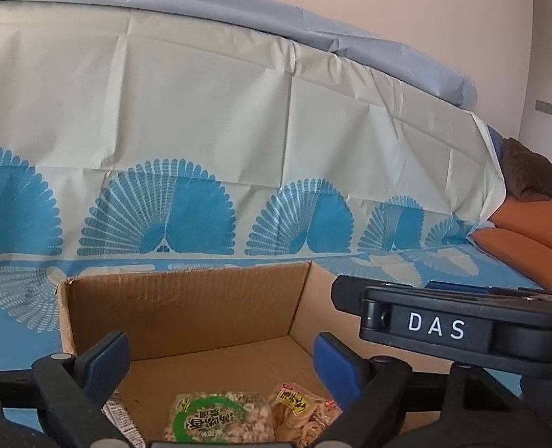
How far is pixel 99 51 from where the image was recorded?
483 mm

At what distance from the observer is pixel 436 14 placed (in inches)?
43.05

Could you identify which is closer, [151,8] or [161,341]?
[161,341]

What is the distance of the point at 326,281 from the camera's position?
0.419 metres

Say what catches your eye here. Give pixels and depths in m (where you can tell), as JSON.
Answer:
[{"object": "rice-cracker bag", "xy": [302, 409]}, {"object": "green-ringed puffed-snack bag", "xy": [218, 424]}, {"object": "open cardboard box", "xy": [183, 309], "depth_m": 0.360}]

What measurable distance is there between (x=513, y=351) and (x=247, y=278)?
0.311 meters

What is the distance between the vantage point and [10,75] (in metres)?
0.409

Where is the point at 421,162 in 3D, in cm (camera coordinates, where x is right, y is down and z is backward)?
(39.4, -16.7, -96.1)

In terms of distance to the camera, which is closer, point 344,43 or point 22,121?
point 22,121

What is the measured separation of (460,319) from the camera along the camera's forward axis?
110 mm

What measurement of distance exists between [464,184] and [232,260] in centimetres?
85.8

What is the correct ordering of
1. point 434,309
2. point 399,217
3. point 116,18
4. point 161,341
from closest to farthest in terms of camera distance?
point 434,309, point 161,341, point 116,18, point 399,217

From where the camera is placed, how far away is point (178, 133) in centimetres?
57.8

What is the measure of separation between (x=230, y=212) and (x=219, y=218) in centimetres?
2.4

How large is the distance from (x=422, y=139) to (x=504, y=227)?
0.511 m

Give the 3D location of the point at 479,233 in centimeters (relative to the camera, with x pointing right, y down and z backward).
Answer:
(69.0, 2.3, -115.6)

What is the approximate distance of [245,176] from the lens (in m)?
0.664

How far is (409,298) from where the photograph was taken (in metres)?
0.128
